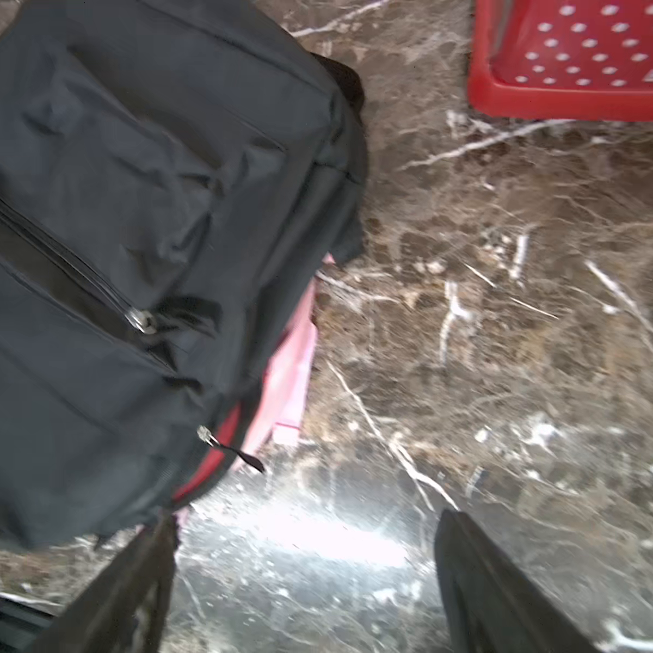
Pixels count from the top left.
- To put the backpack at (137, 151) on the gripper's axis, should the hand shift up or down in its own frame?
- up
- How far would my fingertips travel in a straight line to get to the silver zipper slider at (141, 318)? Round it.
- 0.22 m
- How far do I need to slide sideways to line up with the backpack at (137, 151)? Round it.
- left by 0.13 m
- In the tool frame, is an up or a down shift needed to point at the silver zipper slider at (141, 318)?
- down
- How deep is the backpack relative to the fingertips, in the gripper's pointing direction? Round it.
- 0.24 m
